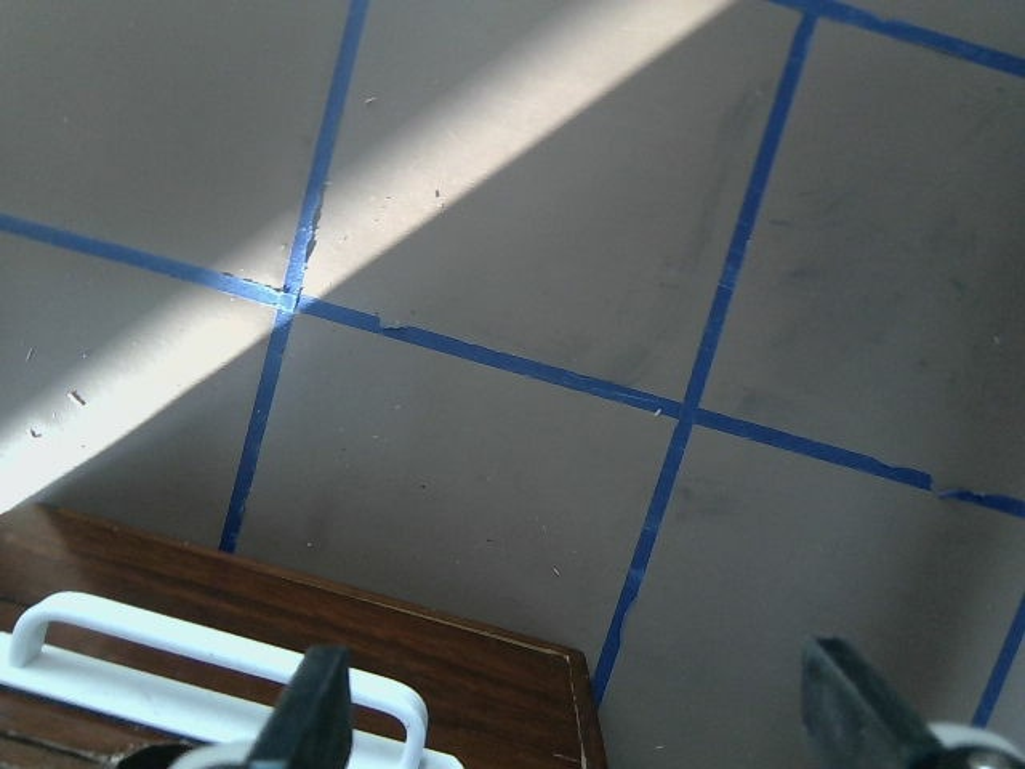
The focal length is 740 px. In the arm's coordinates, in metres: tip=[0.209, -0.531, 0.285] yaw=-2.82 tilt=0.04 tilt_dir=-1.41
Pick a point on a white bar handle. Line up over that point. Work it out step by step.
White bar handle: at (186, 640)
Spot straight below the gripper: (538, 452)
Offset right in the image ≈ -0.140 m
Offset up in the image ≈ -0.045 m
Image right, in the arm's axes = (cos(yaw), sin(yaw)) = (cos(-2.82), sin(-2.82)) = (-0.949, -0.316)
Image up, in the arm's axes = (-sin(yaw), cos(yaw)) = (0.316, -0.949)
Move = offset right × image right + offset up × image up = -0.140 × (-0.949, -0.316) + (-0.045) × (0.316, -0.949) = (0.119, 0.087) m
New position = tip + move = (0.209, -0.531) + (0.119, 0.087) = (0.328, -0.444) m
Length of the move = √(0.119² + 0.087²) = 0.147 m
Lined up already (within 0.02 m)? 0.147 ≥ 0.02, so no
